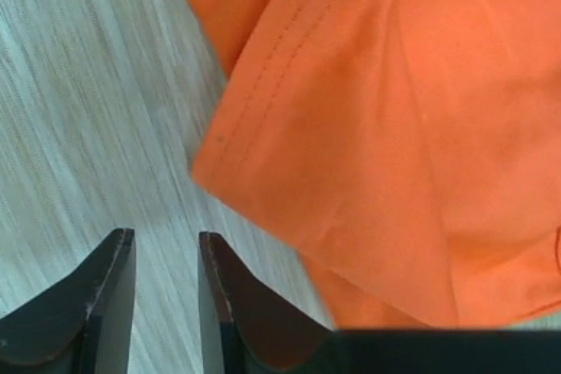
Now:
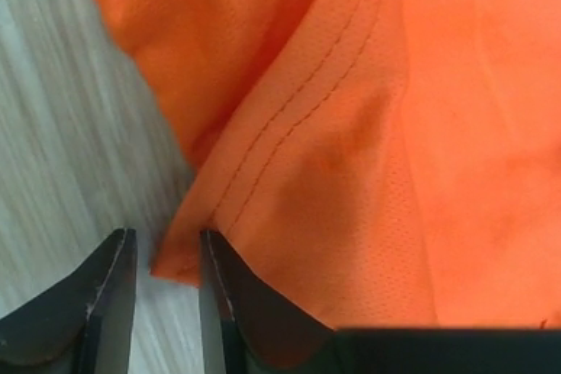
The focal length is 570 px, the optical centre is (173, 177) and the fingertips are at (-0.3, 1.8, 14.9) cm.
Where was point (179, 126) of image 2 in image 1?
[221, 45]
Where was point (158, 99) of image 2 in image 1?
[202, 25]
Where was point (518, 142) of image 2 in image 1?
[518, 68]
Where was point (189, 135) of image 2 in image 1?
[229, 51]
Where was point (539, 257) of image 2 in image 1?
[544, 170]
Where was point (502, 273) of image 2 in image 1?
[509, 184]
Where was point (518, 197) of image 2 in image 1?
[520, 117]
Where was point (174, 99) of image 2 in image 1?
[217, 21]
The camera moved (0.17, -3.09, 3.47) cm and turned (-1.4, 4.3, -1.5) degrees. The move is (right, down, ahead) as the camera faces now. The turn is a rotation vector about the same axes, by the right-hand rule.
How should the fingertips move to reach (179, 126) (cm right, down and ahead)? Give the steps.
Same point in image 1: (221, 45)
Lens distortion: small
Corrected for the turn = (221, 45) rotated by (1.4, -4.3, 1.5) degrees = (182, 32)
Disparity in y = 32 - 126 = -94 px
Pixels from centre = 32 - 177 = -145 px
Depth = (focal length × move down - pixels from centre × move ahead) / disparity = (570 × (-3.09) - (-145) × 3.47) / (-94) = (-1761.3 - (-503.15)) / (-94) = -1258.15 / (-94) = 13.4 cm
Right of the camera = (x - centre x) × depth / focal length = (179 - 173) × 13.4 / 570 = 0.1 cm
Down from the camera = (y - centre y) × depth / focal length = (126 - 177) × 13.4 / 570 = -1.2 cm
From the fingertips = (right, down, depth) - fingertips = (0.1, -1.2, 13.4) - (-0.3, 1.8, 14.9) = (0.4, -3.0, -1.5) cm
Between the fingers? no
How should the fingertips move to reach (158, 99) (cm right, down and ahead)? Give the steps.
Same point in image 1: (202, 25)
Lens distortion: small
Corrected for the turn = (202, 25) rotated by (1.4, -4.3, 1.5) degrees = (163, 10)
Disparity in y = 10 - 99 = -89 px
Pixels from centre = 10 - 177 = -167 px
Depth = (focal length × move down - pixels from centre × move ahead) / disparity = (570 × (-3.09) - (-167) × 3.47) / (-89) = (-1761.3 - (-579.49)) / (-89) = -1181.81 / (-89) = 13.3 cm
Right of the camera = (x - centre x) × depth / focal length = (158 - 173) × 13.3 / 570 = -0.3 cm
Down from the camera = (y - centre y) × depth / focal length = (99 - 177) × 13.3 / 570 = -1.8 cm
From the fingertips = (right, down, depth) - fingertips = (-0.3, -1.8, 13.3) - (-0.3, 1.8, 14.9) = (0.0, -3.6, -1.6) cm
Between the fingers? no
